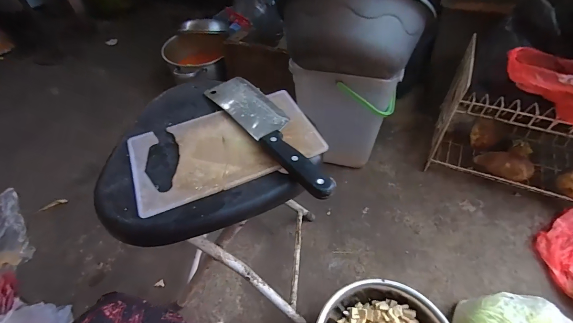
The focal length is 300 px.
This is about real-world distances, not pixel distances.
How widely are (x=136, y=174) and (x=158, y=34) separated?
6.047 feet

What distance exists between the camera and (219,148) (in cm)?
40.3

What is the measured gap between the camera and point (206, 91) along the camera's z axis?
0.479 m

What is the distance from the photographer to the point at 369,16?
20.91 inches

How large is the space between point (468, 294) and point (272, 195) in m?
0.585

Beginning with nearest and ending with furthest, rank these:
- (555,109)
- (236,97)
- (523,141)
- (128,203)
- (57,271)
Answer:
(128,203) → (236,97) → (555,109) → (57,271) → (523,141)

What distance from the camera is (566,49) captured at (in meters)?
0.636

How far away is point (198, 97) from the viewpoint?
1.543ft

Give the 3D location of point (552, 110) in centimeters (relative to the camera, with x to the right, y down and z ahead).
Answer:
(58.1, -11.2, 65.8)

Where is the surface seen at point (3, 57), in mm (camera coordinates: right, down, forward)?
(-1502, -553, 1596)

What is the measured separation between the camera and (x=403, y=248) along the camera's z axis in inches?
30.05

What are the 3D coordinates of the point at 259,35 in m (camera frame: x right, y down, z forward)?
(-0.093, -0.434, 1.034)

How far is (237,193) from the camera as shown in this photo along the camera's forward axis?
0.355 metres

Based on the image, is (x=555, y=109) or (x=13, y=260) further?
(x=13, y=260)

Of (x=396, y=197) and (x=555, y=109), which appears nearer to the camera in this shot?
(x=555, y=109)

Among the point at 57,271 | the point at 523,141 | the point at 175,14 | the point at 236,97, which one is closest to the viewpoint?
the point at 236,97

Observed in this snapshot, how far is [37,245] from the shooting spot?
0.836 metres

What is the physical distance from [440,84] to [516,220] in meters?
0.472

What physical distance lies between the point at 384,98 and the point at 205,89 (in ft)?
1.448

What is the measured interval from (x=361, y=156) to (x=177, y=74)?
698 mm

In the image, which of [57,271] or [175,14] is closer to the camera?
[57,271]

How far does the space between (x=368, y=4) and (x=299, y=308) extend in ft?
2.057

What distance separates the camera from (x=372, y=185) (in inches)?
34.79
